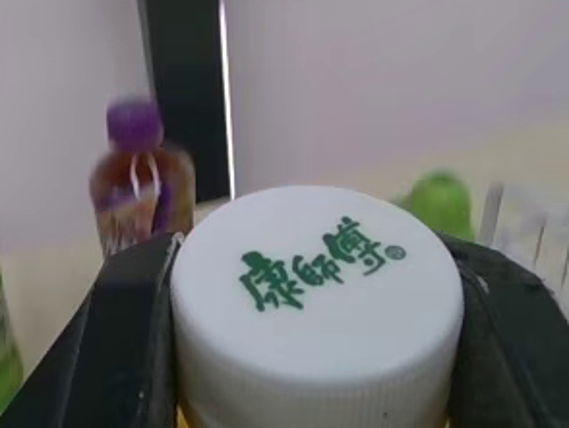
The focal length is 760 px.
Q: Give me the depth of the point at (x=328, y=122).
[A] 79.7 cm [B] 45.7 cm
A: A
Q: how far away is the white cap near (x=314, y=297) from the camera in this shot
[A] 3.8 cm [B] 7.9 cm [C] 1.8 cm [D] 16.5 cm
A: B
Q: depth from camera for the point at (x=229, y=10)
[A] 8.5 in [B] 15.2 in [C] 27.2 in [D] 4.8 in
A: C
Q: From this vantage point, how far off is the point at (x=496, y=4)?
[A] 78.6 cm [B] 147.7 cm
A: A
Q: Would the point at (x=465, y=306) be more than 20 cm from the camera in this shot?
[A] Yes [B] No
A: B
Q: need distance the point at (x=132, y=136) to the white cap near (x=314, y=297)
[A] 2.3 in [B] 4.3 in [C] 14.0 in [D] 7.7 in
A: C
